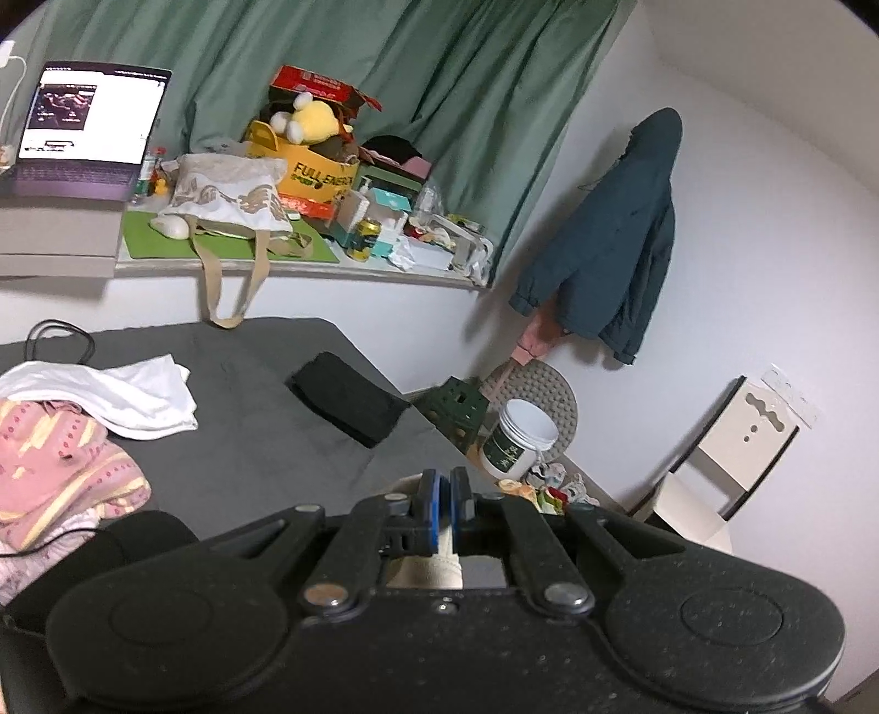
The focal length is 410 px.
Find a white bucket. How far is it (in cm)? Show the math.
Location: (523, 432)
Opposite edges: (493, 429), (537, 453)
Apparent span = √((537 − 493)² + (453 − 429)²) = 50 px
Physical span ≈ 18.8 cm
Depth = focal length × physical span ÷ apparent span = 410 × 18.8 ÷ 50 = 154.2 cm
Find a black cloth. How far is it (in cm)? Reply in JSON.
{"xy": [330, 388], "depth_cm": 71.4}
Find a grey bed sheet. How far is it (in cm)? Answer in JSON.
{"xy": [257, 457], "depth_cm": 56.6}
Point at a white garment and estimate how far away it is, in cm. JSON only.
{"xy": [144, 400], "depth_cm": 48.5}
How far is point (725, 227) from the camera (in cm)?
127.8
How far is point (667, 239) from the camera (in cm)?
128.2
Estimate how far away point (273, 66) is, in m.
0.892
